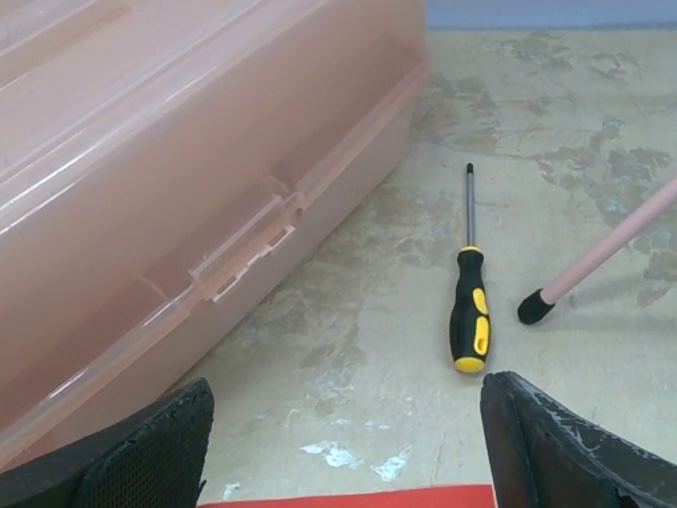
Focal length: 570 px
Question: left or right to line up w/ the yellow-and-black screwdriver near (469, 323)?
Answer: right

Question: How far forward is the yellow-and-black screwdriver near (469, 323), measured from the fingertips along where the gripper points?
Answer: 17.6 centimeters

